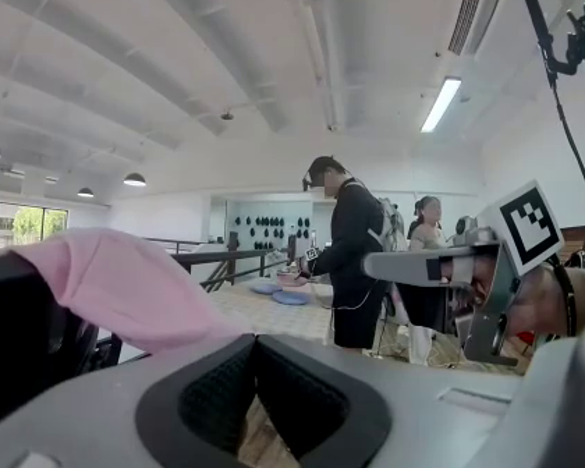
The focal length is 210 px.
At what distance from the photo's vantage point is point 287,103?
14.277 ft

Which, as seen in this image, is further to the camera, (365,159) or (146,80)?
(365,159)

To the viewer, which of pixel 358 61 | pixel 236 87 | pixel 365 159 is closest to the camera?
pixel 358 61

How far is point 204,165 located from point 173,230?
7.941ft

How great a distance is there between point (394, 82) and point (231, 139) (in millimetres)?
4480

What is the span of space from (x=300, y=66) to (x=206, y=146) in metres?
3.982

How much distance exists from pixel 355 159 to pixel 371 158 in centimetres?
37.1

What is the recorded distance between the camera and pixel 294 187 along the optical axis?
546.1 centimetres

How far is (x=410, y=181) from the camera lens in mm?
4703

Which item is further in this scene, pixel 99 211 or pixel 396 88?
pixel 99 211

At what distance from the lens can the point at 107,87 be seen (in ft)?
9.376

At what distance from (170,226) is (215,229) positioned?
1567mm

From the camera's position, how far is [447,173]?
4.473m

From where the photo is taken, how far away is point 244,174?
5.773m

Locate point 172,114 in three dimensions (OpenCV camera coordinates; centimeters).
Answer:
(-300.0, -312.5, 441.6)

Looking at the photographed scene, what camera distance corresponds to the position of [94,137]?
13.719 ft

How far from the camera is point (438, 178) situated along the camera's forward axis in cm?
453.5

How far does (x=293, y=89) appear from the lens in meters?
3.844

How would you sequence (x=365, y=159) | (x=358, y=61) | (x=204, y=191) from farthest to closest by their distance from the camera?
(x=204, y=191), (x=365, y=159), (x=358, y=61)

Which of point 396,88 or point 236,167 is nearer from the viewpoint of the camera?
point 396,88

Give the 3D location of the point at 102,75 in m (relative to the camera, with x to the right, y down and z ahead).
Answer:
(-3.607, -3.224, 2.507)

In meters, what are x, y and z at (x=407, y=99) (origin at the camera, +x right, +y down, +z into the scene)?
(2.386, -2.641, 3.658)

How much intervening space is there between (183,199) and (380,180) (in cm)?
580.6
